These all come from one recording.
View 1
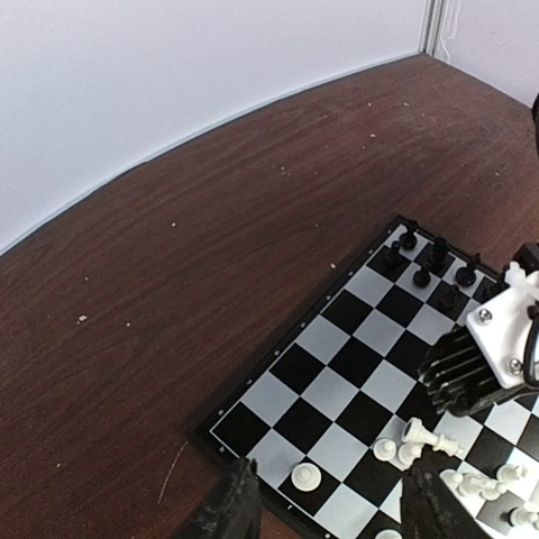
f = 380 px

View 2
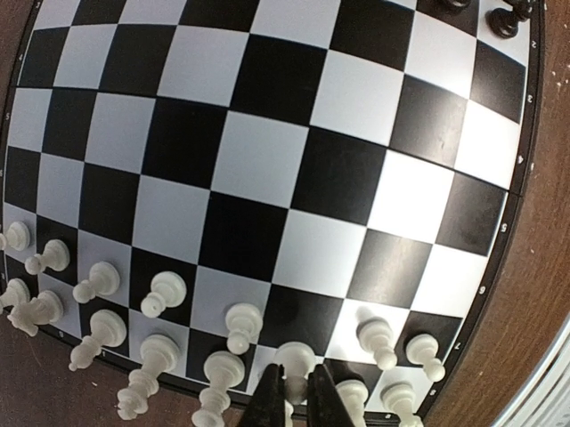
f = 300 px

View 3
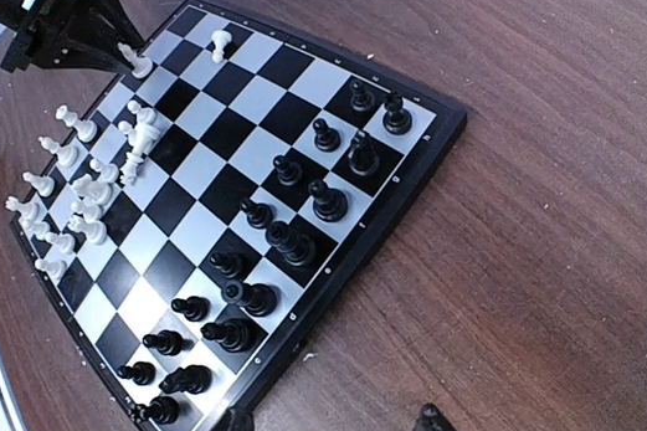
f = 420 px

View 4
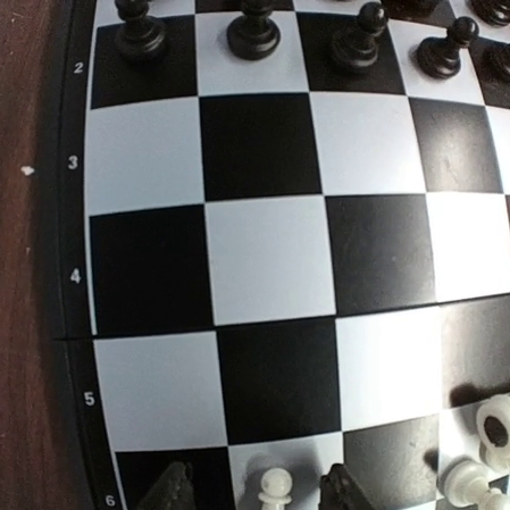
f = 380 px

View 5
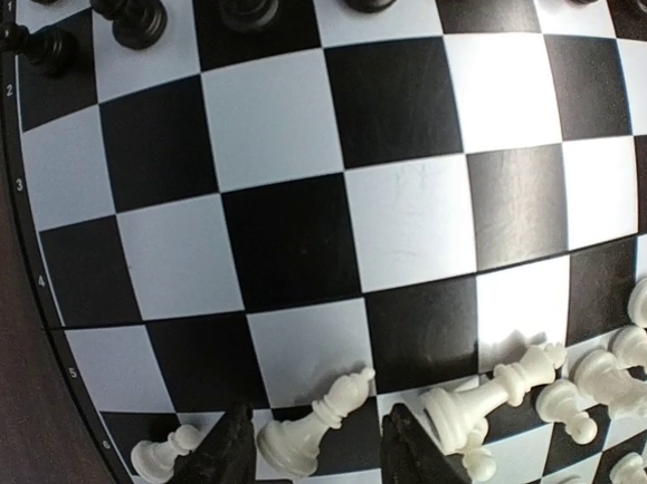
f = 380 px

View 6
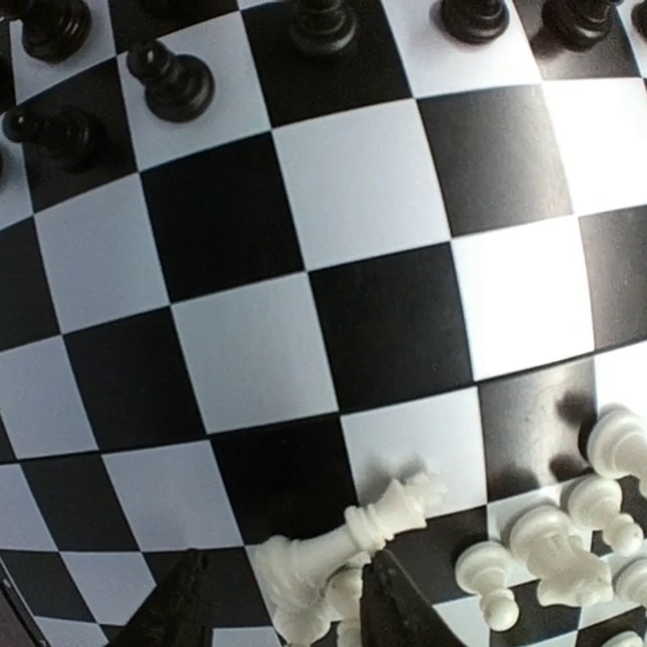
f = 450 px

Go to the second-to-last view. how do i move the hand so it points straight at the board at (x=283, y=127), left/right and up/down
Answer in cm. 0.9 centimeters left, 7.2 centimeters up
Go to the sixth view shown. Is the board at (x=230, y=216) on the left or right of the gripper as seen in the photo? left
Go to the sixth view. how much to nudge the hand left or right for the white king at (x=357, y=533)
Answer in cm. 1.6 centimeters right
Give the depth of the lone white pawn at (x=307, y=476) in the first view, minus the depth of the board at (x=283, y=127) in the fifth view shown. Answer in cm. 14.3 centimeters
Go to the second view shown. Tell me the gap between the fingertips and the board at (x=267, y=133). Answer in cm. 8.8 centimeters
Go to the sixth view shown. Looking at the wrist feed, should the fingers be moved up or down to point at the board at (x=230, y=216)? up
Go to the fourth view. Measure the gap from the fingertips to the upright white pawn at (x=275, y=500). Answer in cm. 0.8 centimeters
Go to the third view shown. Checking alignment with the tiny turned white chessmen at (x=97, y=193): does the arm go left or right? left
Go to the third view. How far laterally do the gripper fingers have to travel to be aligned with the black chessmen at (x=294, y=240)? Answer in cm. 1.7 centimeters left
